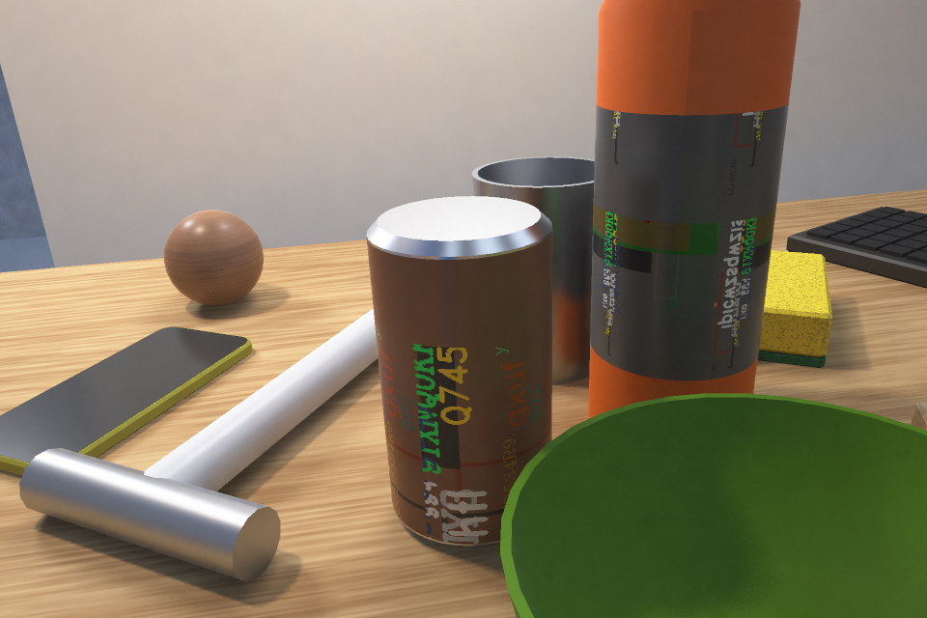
Distance of the ball @ (x=213, y=257) from the lens? [cm] -> 48.9 cm.
Checking: how far is point (x=604, y=365) from my camera right now? [cm] -> 33.4 cm.
For the log: distance between the ball @ (x=213, y=257) and the hammer @ (x=206, y=461)? [cm] -> 21.6 cm.
